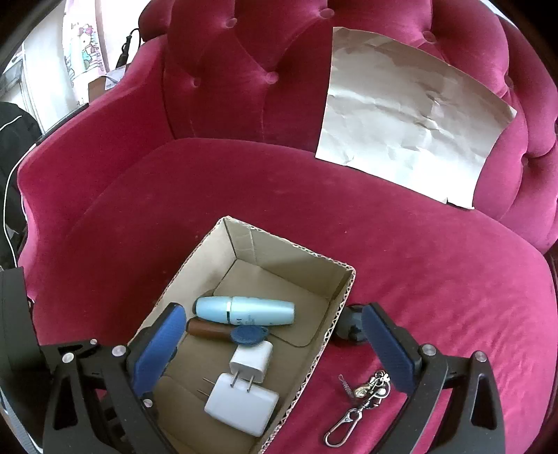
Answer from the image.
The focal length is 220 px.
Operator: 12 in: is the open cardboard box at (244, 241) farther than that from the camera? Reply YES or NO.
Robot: NO.
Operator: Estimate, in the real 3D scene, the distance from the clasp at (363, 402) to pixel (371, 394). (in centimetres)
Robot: 1.0 cm.
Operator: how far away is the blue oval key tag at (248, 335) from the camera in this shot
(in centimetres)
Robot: 16.0 cm.
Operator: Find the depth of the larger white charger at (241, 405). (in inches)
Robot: 5.0 in.
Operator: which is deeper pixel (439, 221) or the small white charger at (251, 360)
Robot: Pixel (439, 221).
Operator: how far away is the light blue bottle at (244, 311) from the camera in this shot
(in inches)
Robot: 6.8 in.
